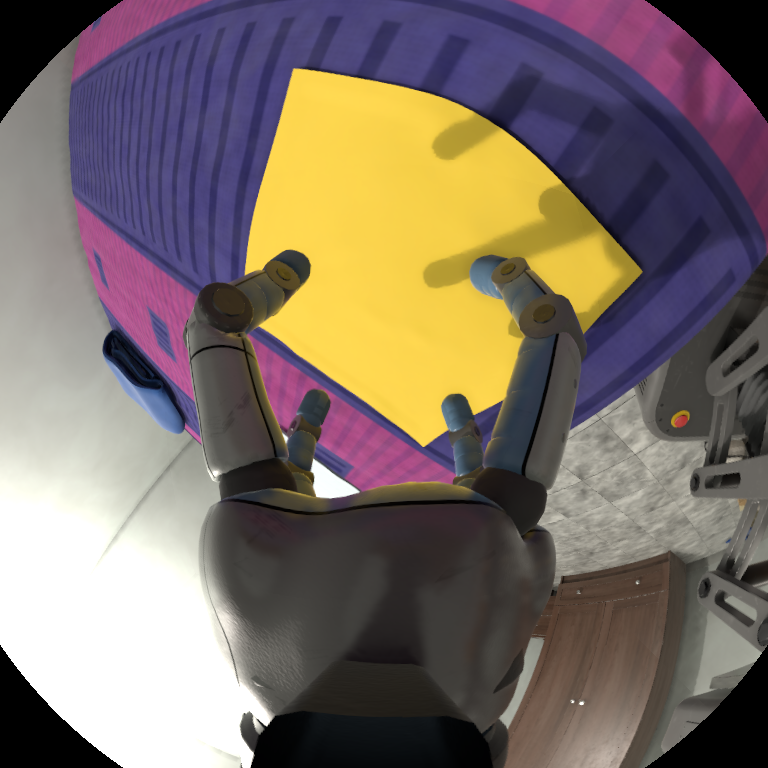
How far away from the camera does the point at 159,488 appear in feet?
5.09

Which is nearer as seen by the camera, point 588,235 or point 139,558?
point 588,235

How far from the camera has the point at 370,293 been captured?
189 mm

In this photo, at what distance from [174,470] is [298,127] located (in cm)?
237.4

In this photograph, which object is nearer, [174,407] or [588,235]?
[588,235]

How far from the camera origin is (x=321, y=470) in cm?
45.7

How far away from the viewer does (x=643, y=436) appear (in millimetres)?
636

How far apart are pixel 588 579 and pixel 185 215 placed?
108.50 inches

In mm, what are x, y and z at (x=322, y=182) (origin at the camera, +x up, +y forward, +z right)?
(129, 144, -39)

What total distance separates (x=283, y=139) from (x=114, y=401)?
150.4cm

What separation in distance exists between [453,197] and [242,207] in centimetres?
17.2

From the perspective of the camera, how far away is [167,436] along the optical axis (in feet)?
4.99

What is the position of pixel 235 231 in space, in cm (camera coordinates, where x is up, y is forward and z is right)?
(13.6, 20.0, -13.3)

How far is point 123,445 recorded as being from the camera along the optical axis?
1087 mm

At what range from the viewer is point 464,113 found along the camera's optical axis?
87mm

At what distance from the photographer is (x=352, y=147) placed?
12.2 centimetres

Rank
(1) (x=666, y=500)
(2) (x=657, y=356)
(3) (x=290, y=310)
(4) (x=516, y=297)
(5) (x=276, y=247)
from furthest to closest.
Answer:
(1) (x=666, y=500), (3) (x=290, y=310), (5) (x=276, y=247), (2) (x=657, y=356), (4) (x=516, y=297)

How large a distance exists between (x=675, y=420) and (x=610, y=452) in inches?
19.46

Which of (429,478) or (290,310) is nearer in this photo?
(290,310)

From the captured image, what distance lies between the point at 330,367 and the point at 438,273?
5.55 inches

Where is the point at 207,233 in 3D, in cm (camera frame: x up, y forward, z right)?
(15.1, 21.4, -17.7)

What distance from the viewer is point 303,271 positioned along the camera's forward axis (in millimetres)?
91

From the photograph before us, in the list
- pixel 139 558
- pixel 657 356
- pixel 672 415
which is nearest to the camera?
pixel 657 356
